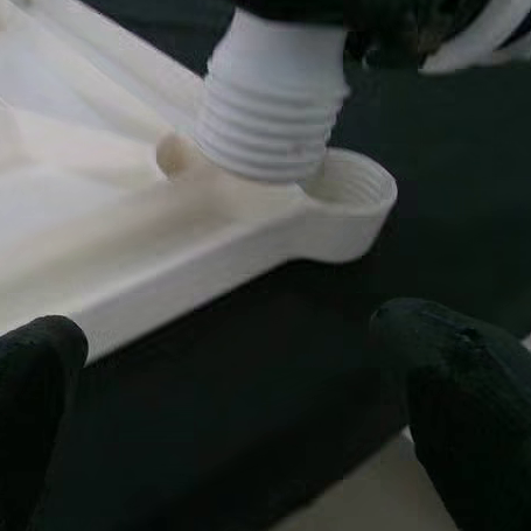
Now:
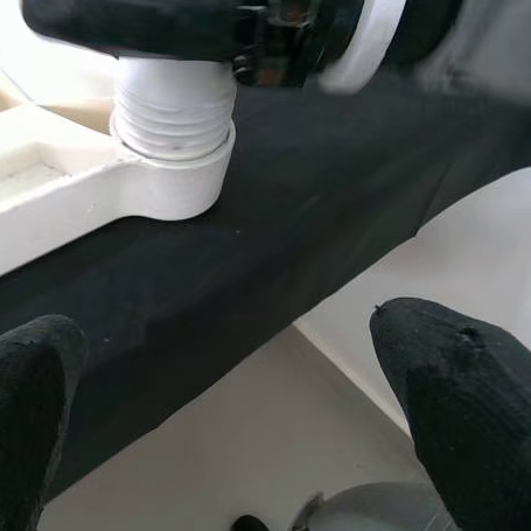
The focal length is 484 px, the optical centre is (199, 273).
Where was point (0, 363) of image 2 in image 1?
on the gripper
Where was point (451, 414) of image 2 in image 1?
on the gripper
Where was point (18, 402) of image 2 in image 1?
on the gripper
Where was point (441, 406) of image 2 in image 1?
on the gripper
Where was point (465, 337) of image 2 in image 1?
on the gripper
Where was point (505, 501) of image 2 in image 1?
on the gripper
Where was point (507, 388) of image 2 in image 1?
on the gripper
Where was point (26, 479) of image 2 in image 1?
on the gripper
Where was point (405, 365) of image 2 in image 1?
on the gripper
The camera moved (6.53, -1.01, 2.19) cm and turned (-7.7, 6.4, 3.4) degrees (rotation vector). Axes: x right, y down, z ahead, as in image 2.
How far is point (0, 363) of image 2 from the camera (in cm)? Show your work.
In image 1: it moves with the camera, so can't triangulate
Depth: about 7.5 cm
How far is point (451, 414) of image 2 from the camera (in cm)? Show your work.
In image 1: it moves with the camera, so can't triangulate
Depth: about 7.3 cm
